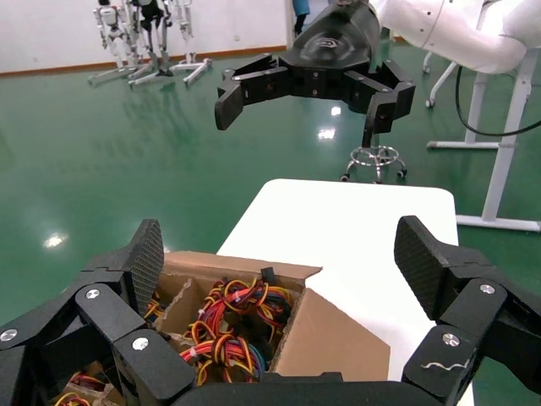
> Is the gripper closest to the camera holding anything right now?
No, its jaws look open and empty.
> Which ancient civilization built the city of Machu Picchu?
Machu Picchu was built by the Inca in the 15th century.
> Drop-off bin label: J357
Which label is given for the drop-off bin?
J357
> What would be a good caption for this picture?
Robot grippers hover around a white table and a cardboard box of tangled, colourful wires.
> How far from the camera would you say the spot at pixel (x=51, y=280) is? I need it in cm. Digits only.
196.8
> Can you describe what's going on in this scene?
A black gripper's jaws frame the view of a white table with an open cardboard box full of colourful wires. Beyond it, another black gripper on a white robot arm hangs over the table. The room has a shiny green floor, and some robot-like figures on wheeled stands are in the background.
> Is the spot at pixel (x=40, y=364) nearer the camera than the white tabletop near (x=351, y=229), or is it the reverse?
spot at pixel (x=40, y=364)
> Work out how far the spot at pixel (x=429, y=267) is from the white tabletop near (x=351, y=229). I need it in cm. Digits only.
83.5
